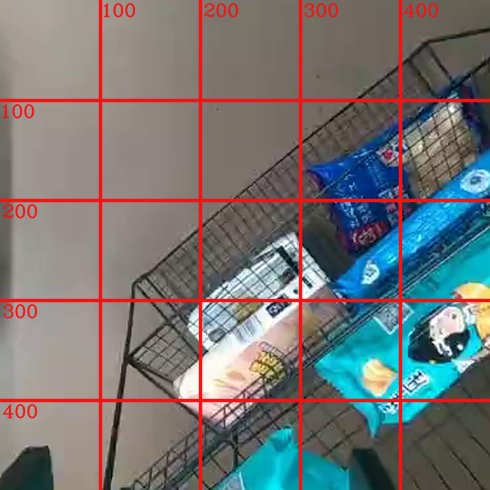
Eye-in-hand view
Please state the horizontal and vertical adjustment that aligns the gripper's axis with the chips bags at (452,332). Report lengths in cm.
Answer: right 10.5, up 2.2
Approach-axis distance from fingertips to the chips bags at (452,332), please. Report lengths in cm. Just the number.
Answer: 6.8
